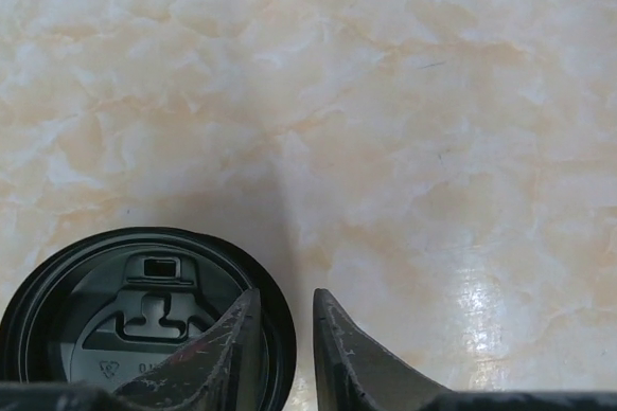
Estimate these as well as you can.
(1) Could you estimate how far the lid at x=115, y=305 is from the camera? Use centimeters. Leave out the unit.
Solution: 16.3
(2) Determine if the lid at x=115, y=305 is positioned left of the end effector. Answer yes or no.
Solution: yes
